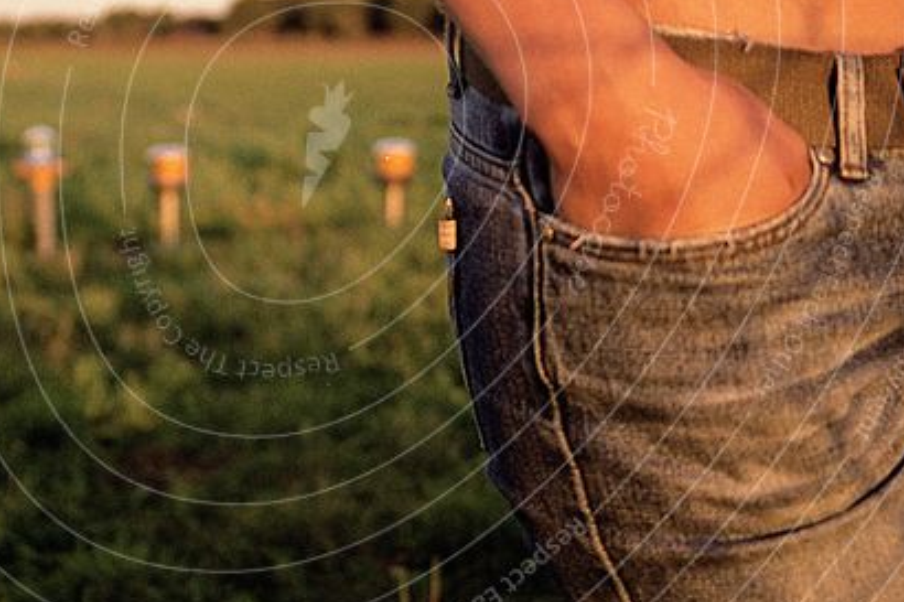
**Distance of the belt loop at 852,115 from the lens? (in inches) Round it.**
Approximately 42 inches.

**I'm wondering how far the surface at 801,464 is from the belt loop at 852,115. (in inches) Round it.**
Approximately 6 inches.

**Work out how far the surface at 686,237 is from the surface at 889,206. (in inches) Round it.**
Approximately 4 inches.

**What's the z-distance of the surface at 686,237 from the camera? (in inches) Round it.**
Approximately 41 inches.

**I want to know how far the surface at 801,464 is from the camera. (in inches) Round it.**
Approximately 42 inches.

